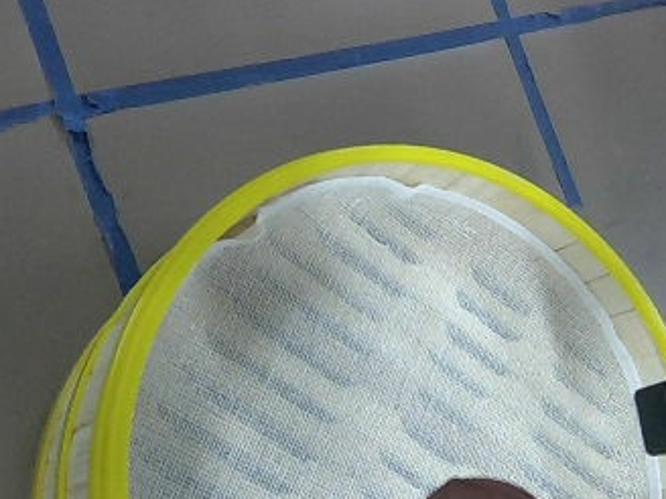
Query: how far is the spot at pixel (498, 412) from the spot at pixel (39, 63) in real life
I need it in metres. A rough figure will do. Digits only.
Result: 0.23
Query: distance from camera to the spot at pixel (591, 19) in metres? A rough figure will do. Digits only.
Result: 0.54
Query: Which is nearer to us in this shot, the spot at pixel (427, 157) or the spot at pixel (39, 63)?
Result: spot at pixel (427, 157)
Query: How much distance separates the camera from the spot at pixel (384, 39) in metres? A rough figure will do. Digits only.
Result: 0.48
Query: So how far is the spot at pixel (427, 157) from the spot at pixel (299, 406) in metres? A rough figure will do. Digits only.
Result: 0.09
